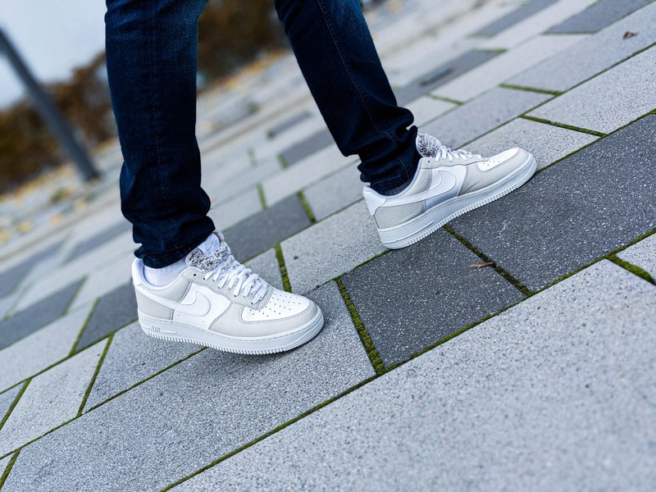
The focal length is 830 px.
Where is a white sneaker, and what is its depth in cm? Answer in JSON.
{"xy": [224, 307], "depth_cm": 125.6}
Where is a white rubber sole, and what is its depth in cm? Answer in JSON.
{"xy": [230, 342], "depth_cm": 125.6}
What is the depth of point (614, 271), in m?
1.08
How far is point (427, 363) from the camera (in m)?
1.09
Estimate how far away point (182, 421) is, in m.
1.19
